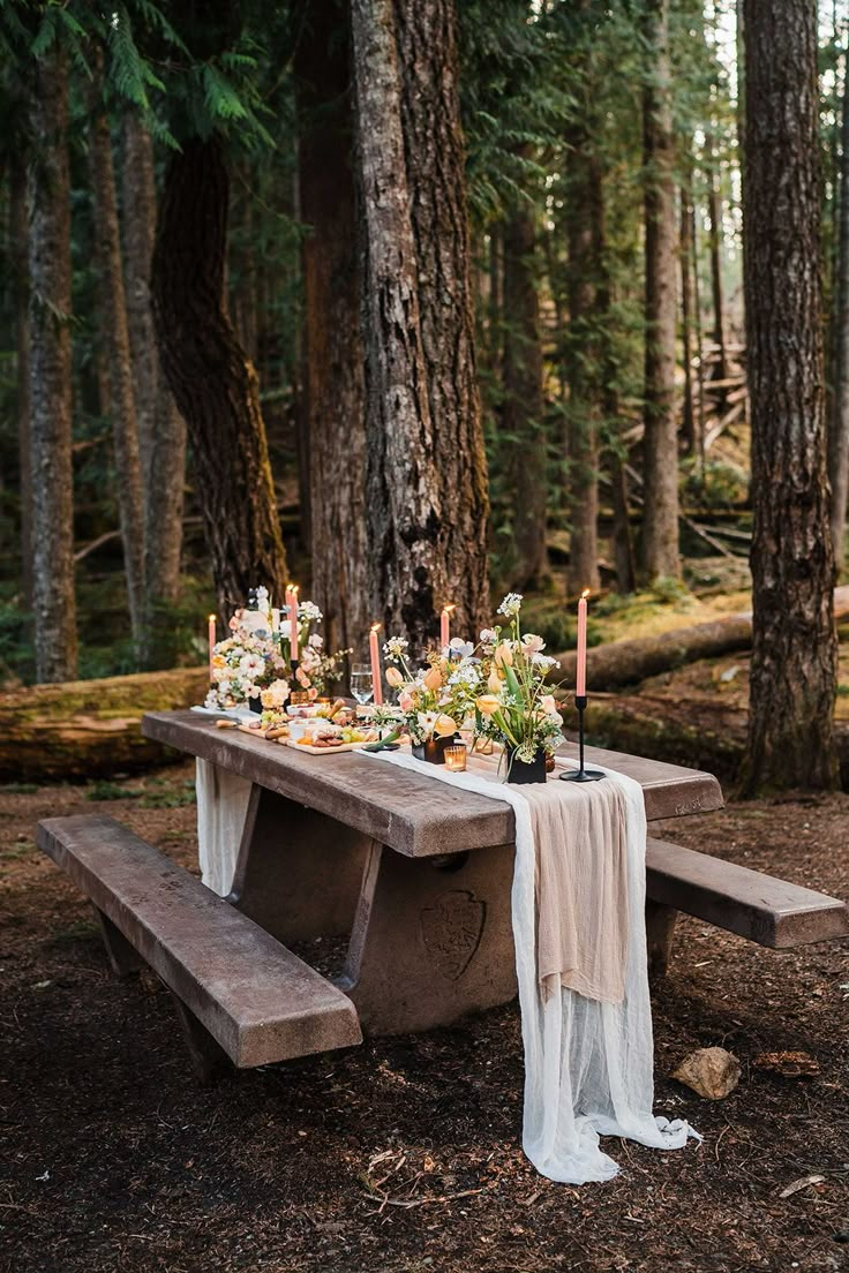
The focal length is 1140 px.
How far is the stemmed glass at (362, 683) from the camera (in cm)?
447.3
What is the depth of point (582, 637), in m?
3.248
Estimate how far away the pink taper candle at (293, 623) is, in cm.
487.5
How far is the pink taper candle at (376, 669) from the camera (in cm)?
433.4
